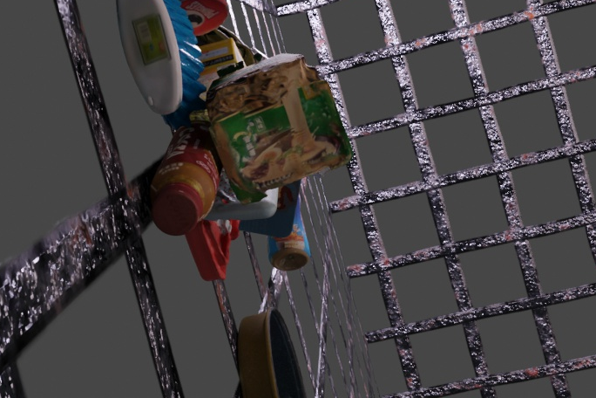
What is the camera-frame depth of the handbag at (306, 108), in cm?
130.6
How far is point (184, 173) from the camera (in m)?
0.700
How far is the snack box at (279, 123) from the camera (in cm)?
77.7
